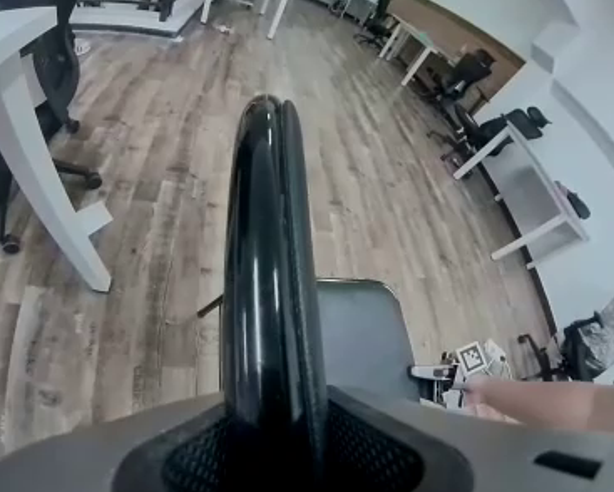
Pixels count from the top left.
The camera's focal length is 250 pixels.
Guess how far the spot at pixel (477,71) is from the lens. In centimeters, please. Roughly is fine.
Looks like 269 cm.
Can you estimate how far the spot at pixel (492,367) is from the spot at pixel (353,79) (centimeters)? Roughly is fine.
Best guess: 299 cm.
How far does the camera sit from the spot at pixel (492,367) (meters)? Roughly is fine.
The spot at pixel (492,367) sits about 1.23 m away.
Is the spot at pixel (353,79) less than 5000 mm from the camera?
Yes
